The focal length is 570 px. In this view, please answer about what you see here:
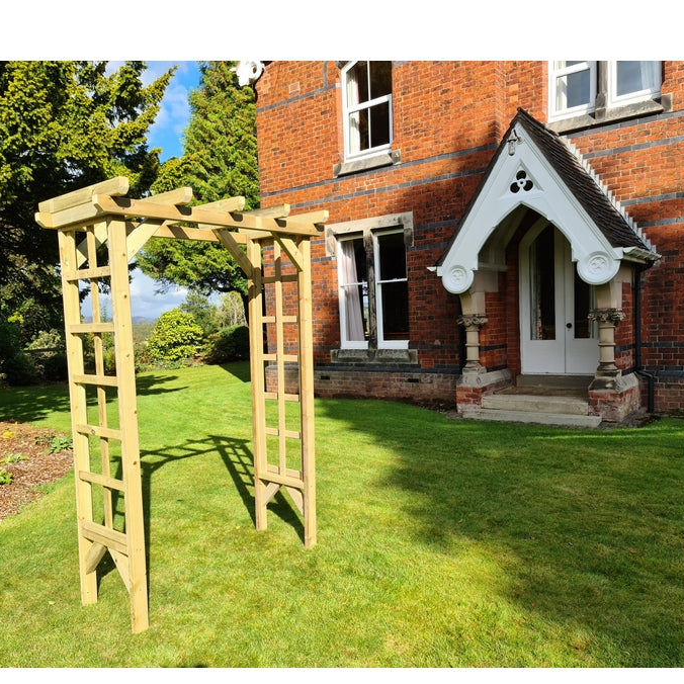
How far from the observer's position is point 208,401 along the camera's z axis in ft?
40.7

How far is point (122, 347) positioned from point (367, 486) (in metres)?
3.60

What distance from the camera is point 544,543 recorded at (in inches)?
179

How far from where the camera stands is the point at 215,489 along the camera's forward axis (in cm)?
612

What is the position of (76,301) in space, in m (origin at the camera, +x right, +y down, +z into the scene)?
(-1.80, -0.28, 3.81)

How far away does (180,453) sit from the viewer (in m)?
7.76

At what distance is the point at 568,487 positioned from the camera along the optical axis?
589 centimetres

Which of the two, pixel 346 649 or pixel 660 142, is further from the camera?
pixel 660 142

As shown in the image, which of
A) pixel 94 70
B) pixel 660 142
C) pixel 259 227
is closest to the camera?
pixel 259 227

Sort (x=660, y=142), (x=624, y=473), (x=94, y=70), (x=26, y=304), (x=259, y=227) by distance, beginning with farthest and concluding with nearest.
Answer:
(x=26, y=304) > (x=94, y=70) > (x=660, y=142) > (x=624, y=473) > (x=259, y=227)

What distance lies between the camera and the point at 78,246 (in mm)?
3898

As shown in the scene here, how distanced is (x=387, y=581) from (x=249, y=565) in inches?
42.3

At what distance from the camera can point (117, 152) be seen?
37.2 ft

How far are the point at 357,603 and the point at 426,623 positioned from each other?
484mm

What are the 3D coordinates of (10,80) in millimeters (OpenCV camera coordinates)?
(-5187, -4088, 8925)

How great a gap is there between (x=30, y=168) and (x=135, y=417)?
755 cm

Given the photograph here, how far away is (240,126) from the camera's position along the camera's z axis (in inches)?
1066

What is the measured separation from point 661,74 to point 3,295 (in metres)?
23.7

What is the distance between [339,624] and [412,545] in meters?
1.28

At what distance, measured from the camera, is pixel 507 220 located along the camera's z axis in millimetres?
9906

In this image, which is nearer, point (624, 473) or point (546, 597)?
point (546, 597)

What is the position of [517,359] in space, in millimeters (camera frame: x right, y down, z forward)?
(3258, 336, 10744)

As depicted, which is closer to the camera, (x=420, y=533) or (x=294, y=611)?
(x=294, y=611)
